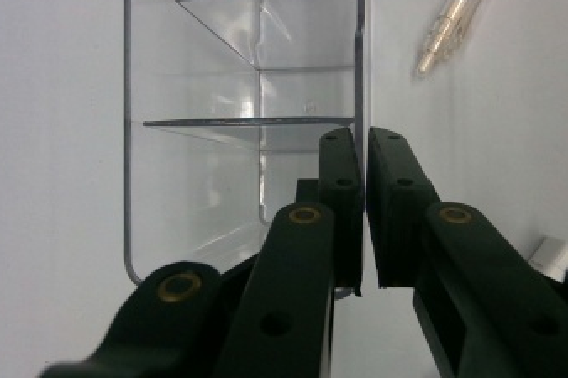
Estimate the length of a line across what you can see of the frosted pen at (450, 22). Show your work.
Physical span ≈ 1.5 cm
Edges: (439, 16), (466, 30)
Span in pixels = √((466 - 439)² + (30 - 16)²) = 30 px
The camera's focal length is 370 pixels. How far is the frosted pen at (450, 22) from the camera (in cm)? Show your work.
Distance from the camera = focal length · physical span / span in pixels = 370 · 1.5 / 30 = 18.5 cm
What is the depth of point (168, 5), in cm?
20.3
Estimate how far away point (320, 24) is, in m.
0.191
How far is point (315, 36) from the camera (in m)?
0.192
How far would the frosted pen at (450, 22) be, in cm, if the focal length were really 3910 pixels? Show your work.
Distance from the camera = focal length · physical span / span in pixels = 3910 · 1.5 / 30 = 195.5 cm
